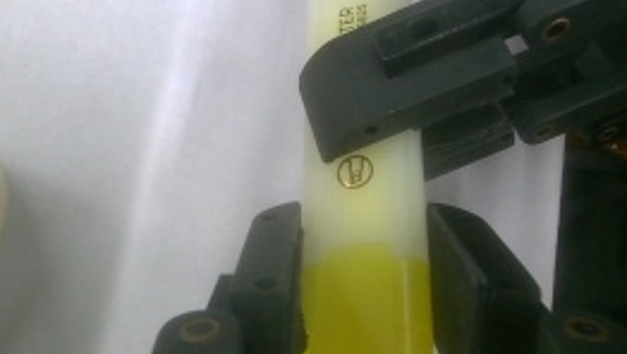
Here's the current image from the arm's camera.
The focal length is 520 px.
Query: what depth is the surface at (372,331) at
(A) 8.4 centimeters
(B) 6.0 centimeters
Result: A
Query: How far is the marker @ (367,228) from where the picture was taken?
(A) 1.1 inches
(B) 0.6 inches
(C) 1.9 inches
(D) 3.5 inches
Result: D
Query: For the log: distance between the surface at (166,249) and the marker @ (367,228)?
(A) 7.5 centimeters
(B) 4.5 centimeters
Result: A
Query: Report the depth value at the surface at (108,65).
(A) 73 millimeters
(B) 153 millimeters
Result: B
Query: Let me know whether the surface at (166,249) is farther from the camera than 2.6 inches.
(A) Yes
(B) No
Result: A
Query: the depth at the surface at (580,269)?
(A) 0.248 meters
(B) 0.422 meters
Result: A
